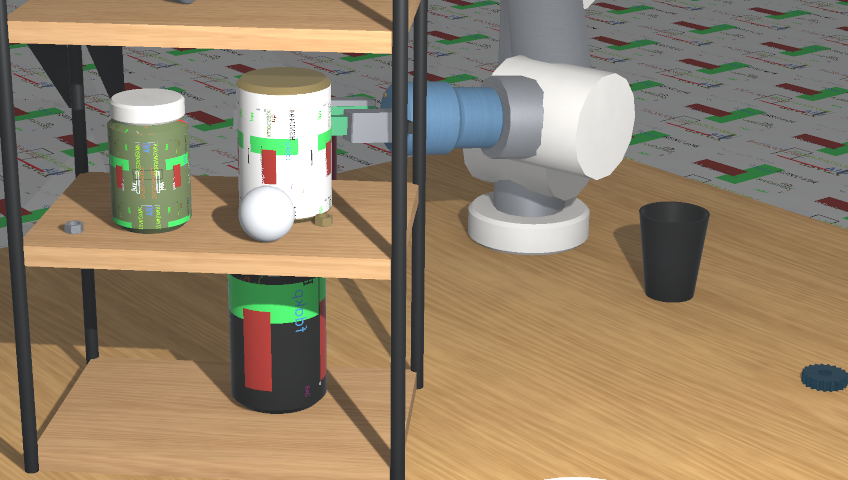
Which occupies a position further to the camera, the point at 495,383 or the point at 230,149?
the point at 230,149

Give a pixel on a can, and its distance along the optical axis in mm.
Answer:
[286,136], 1332 mm

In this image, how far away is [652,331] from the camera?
5.423ft

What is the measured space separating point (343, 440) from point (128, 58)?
4.013m

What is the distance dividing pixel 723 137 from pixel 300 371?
3.228 m

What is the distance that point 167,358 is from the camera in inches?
62.19

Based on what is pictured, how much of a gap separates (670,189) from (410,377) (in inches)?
26.31

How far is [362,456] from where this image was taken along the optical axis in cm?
136.2

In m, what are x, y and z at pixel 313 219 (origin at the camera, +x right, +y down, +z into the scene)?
(-0.087, -0.016, 1.368)

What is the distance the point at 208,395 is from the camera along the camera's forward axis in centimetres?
146.6

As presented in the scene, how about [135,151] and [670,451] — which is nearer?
[135,151]

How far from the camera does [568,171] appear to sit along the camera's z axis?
5.325ft

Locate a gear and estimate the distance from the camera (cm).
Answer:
[824, 377], 153.1 cm

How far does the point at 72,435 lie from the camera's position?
4.565 feet

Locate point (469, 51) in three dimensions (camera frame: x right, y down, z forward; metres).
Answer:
(0.141, -0.586, 5.384)

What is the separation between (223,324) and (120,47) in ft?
1.253

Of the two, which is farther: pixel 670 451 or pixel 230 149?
pixel 230 149

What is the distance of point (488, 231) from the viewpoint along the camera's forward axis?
185.6cm

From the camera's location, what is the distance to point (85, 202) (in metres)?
1.405
